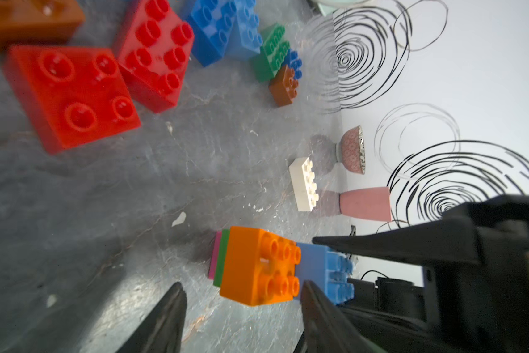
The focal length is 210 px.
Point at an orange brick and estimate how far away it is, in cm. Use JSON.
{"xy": [259, 281], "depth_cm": 9.7}
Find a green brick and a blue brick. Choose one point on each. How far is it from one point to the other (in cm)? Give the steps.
Green brick: pixel (266, 62), depth: about 21.1 cm
Blue brick: pixel (208, 12), depth: about 13.5 cm
Offset across the image: about 4.7 cm
Depth offset = 21.1 - 13.5 = 7.6 cm
Distance = sqrt(offset across the image^2 + depth offset^2) = sqrt(4.7^2 + 7.6^2) = 8.9 cm
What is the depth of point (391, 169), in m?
0.629
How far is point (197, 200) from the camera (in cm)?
14.4
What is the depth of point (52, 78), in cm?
6.7
